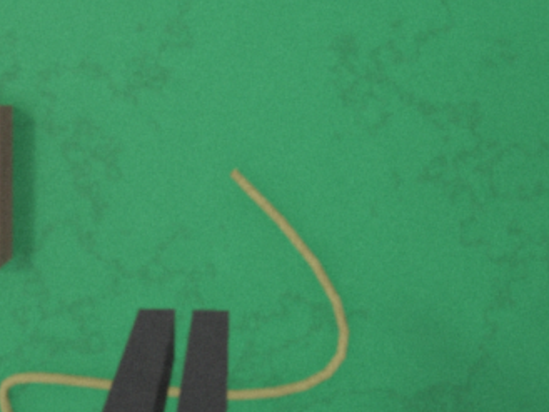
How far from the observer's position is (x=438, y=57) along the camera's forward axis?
0.346m

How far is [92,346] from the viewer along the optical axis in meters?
0.349

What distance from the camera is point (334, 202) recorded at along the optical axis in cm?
35.2

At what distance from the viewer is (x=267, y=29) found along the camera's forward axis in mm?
333

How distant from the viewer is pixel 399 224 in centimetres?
35.9

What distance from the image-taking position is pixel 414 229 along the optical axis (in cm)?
36.0

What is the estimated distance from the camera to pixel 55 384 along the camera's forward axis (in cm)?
35.0

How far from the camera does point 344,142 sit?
1.141ft

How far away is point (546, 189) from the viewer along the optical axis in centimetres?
36.6

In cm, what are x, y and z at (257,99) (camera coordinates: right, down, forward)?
(-0.9, -5.9, 33.8)

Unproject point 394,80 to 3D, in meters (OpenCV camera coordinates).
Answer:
(0.066, -0.069, 0.346)
